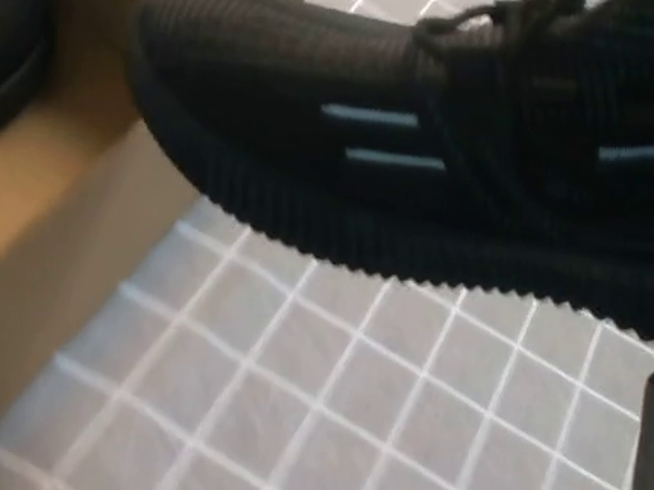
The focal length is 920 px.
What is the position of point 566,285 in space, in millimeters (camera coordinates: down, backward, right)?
(11, -240, 63)

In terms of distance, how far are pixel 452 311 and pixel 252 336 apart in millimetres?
114

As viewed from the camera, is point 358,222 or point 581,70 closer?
point 581,70

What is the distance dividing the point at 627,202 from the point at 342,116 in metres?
0.07

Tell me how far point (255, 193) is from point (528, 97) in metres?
0.08

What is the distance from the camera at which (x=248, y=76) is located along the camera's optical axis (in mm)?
243

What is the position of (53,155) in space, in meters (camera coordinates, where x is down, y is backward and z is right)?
(-0.046, -0.478, -0.139)

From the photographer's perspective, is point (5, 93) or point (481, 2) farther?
point (481, 2)

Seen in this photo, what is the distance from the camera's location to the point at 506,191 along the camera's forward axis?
0.745ft

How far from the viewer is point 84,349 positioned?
42.7 cm

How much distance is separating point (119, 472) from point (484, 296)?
8.65 inches

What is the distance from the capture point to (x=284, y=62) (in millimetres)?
240

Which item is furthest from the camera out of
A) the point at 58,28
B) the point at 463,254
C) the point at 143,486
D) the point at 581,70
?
the point at 58,28

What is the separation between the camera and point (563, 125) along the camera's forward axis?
0.713 ft

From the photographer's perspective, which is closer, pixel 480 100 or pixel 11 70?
pixel 480 100

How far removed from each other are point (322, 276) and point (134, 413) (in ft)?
0.41

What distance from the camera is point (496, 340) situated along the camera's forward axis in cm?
49.5

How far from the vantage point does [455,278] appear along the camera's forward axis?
0.805 feet

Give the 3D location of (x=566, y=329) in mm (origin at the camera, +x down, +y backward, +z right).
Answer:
(48, -512, 135)

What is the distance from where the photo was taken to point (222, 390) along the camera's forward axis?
434mm

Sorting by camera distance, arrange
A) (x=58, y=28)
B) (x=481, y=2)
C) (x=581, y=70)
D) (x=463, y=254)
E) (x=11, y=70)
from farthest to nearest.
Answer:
(x=481, y=2) → (x=58, y=28) → (x=11, y=70) → (x=463, y=254) → (x=581, y=70)

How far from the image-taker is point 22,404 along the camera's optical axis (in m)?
0.40

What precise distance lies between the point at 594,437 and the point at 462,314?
0.09m
